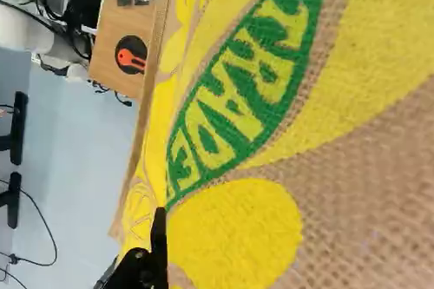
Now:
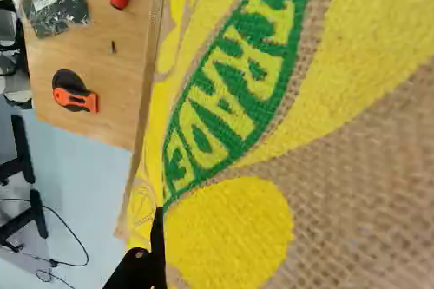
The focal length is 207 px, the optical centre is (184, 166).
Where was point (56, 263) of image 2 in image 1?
[17, 259]
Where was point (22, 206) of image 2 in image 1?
out of view
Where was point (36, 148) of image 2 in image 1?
[33, 129]
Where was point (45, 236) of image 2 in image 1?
[13, 226]
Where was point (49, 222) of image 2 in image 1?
[23, 210]
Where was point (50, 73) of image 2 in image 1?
[117, 37]
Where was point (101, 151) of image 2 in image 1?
[104, 141]
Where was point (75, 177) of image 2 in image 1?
[68, 164]
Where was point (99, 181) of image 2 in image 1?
[93, 172]
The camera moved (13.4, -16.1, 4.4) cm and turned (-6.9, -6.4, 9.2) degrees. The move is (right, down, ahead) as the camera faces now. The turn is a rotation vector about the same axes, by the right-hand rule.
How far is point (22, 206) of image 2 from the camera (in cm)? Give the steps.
Same point in image 1: out of view, so can't triangulate
Depth ≈ 189.2 cm
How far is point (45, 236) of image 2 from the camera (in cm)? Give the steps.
Same point in image 1: (13, 226)
Lens distortion: small
With the camera's turn undone = (13, 226) rotated by (6.9, 6.4, -9.2) degrees = (62, 218)
Parallax in y = 218 − 236 = -18 px
Pixels from centre = 218 − 166 = 52 px
Depth = (focal length × move down − pixels from centre × move ahead) / parallax = (207 × (-16.1) − 52 × 4.4) / (-18) = (-3332.7 − 228.8) / (-18) = -3561.5 / (-18) = 197.9 cm
